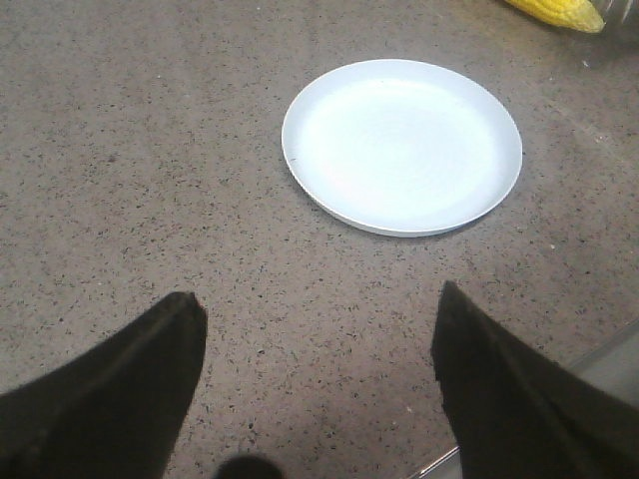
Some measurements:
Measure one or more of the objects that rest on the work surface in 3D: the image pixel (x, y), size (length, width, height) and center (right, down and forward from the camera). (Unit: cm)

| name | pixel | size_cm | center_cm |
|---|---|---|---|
| white plate | [389, 147] | [17.4, 17.4, 1.8] | [6.3, -7.8, 38.6] |

